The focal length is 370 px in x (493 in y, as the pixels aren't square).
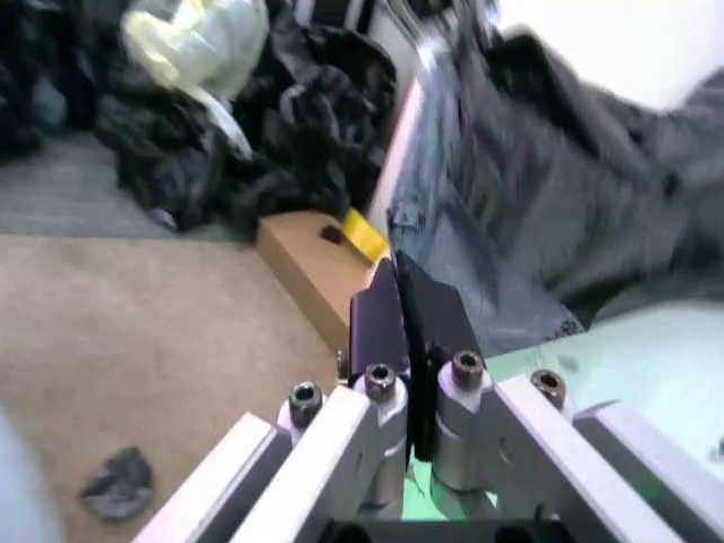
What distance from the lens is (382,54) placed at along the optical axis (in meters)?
1.07

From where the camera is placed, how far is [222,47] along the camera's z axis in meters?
0.77

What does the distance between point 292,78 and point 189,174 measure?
1.098ft

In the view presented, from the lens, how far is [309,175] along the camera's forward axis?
2.641 ft

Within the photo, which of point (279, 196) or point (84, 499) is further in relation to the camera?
point (279, 196)

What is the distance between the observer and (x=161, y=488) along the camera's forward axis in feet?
1.32

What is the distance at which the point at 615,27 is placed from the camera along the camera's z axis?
1.629ft

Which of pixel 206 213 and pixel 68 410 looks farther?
pixel 206 213

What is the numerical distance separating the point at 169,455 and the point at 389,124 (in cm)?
82.2

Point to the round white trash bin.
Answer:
(650, 374)

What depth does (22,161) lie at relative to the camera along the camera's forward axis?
0.65 meters

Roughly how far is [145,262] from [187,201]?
122 millimetres

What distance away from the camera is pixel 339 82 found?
907mm

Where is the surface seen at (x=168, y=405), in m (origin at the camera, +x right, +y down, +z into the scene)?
(-0.250, 0.129, 0.469)

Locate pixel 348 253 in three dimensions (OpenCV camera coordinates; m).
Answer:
(-0.030, -0.029, 0.782)

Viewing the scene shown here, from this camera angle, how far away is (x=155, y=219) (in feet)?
2.26

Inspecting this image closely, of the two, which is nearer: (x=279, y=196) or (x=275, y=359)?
(x=275, y=359)

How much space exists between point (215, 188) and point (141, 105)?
169 millimetres
